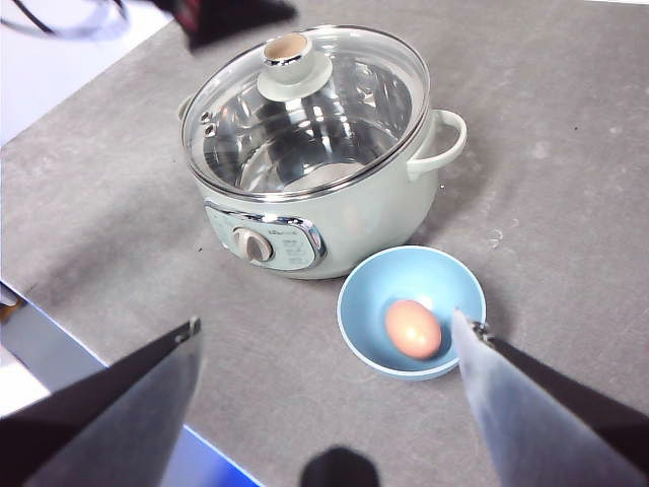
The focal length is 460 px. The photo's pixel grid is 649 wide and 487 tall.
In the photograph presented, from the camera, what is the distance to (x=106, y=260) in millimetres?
548

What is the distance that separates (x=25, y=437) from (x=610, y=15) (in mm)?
803

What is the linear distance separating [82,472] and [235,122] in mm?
430

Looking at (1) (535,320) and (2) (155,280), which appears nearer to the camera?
(1) (535,320)

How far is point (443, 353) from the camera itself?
383 mm

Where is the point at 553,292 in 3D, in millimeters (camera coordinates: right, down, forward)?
(199, 46, 414)

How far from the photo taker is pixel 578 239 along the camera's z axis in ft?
1.45

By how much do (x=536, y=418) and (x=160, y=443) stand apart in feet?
0.27

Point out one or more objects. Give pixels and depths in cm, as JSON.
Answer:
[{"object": "steamer", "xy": [355, 217], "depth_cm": 38.8}, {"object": "blue bowl", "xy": [365, 294], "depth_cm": 41.3}, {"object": "egg", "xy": [413, 329], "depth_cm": 37.9}]

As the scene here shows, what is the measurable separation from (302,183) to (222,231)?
137 millimetres

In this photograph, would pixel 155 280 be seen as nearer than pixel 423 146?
No

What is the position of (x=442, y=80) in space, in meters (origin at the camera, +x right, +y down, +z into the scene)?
(0.151, -0.223, 0.632)

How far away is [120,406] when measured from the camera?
0.09 m

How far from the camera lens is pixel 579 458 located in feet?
0.26

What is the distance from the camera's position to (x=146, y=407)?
3.78 inches

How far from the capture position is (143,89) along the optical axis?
2.546 ft

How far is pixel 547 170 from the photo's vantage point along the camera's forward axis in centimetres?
50.0

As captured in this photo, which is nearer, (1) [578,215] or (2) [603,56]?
(1) [578,215]
